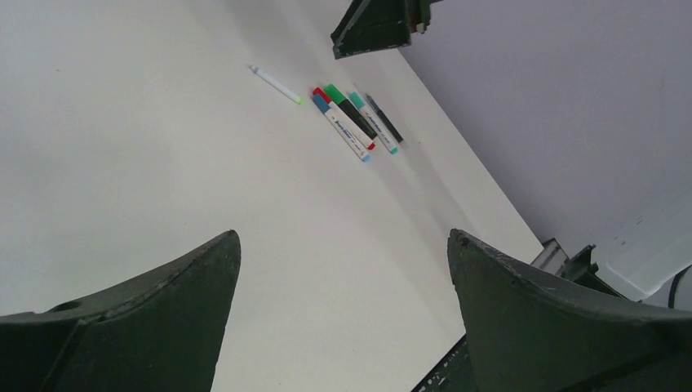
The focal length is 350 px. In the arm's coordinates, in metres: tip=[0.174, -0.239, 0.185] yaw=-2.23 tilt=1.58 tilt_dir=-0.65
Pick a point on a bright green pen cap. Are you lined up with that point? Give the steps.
Bright green pen cap: at (332, 91)
Where the gripper would land if lowered vertically: (215, 349)
Offset right in the picture: about 0.079 m
Offset up in the picture: about 0.381 m
Picture right, in the arm's axes = (cos(yaw), sin(yaw)) = (cos(-2.23), sin(-2.23)) = (-0.612, -0.790)
Picture up, in the arm's axes = (-sin(yaw), cos(yaw)) = (0.790, -0.612)
Move = offset right * picture right + offset up * picture up = 0.079 * (-0.612, -0.790) + 0.381 * (0.790, -0.612) = (0.253, -0.296) m
New position = tip + move = (0.174, -0.239) + (0.253, -0.296) = (0.427, -0.535) m
Distance to move = sqrt(0.253^2 + (-0.296)^2) = 0.389 m
Lined up (within 0.02 m)? 0.389 >= 0.02, so no
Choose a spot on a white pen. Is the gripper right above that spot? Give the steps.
White pen: at (260, 73)
Where the gripper would land if lowered vertically: (215, 349)
Offset right in the picture: about -0.028 m, ignoring height (the point only appears right of the landing spot because of the viewpoint)
Offset up in the picture: about 0.349 m
Picture right, in the arm's axes = (cos(yaw), sin(yaw)) = (cos(-2.23), sin(-2.23)) = (-0.612, -0.790)
Picture up, in the arm's axes = (-sin(yaw), cos(yaw)) = (0.790, -0.612)
Move = offset right * picture right + offset up * picture up = -0.028 * (-0.612, -0.790) + 0.349 * (0.790, -0.612) = (0.293, -0.191) m
New position = tip + move = (0.174, -0.239) + (0.293, -0.191) = (0.467, -0.430) m
Distance to move = sqrt(0.293^2 + (-0.191)^2) = 0.350 m
Lined up (within 0.02 m)? 0.350 >= 0.02, so no
